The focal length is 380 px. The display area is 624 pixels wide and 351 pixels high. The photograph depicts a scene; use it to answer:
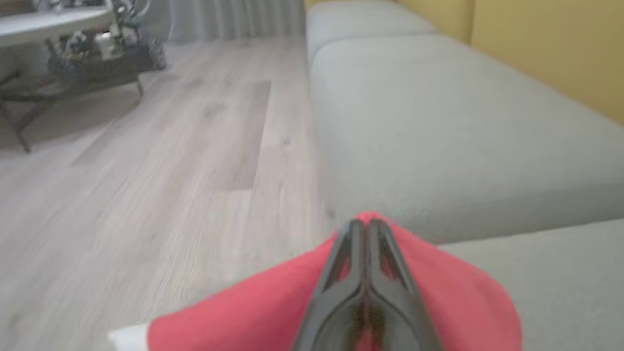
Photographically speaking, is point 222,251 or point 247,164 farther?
point 247,164

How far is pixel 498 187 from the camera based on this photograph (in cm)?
54.6

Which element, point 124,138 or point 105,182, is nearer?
point 105,182

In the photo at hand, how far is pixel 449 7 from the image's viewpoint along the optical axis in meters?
1.51

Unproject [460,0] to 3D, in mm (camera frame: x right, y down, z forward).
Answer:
(570, -678, 1401)

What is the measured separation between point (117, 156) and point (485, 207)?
143.0 centimetres

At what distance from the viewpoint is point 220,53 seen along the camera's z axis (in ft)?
9.50

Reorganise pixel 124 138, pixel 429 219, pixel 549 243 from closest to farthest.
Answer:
pixel 549 243 → pixel 429 219 → pixel 124 138

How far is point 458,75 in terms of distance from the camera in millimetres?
914

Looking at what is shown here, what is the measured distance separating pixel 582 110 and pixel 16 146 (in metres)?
2.07

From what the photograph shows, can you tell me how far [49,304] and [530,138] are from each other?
1.08 meters

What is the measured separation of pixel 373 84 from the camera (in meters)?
0.92

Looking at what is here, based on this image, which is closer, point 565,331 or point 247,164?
point 565,331

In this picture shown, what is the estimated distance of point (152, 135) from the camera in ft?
5.57

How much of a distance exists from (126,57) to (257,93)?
0.90 m

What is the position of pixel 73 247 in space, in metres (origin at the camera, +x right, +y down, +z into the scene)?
(-0.640, 0.193, 1.100)

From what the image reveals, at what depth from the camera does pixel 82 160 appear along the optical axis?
155.0cm

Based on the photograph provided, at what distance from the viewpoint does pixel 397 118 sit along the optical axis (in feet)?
2.42

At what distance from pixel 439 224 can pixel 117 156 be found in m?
1.38

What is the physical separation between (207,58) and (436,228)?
100.72 inches

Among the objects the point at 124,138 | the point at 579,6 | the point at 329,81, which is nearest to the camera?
the point at 579,6

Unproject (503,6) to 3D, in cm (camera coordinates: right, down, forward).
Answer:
(59.6, -53.1, 111.8)

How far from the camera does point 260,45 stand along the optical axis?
117.15 inches
